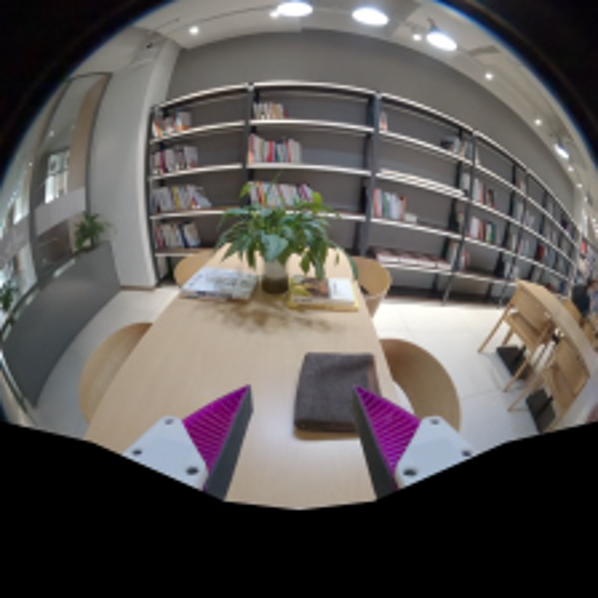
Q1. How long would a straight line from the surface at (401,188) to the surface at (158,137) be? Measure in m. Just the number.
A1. 2.46

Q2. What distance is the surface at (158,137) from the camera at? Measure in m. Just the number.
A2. 1.51

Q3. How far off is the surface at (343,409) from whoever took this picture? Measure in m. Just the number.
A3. 0.38

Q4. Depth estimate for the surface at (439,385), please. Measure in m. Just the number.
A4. 0.52

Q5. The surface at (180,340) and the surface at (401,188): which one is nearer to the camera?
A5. surface at (180,340)

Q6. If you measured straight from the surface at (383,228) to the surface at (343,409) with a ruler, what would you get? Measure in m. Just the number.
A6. 2.20

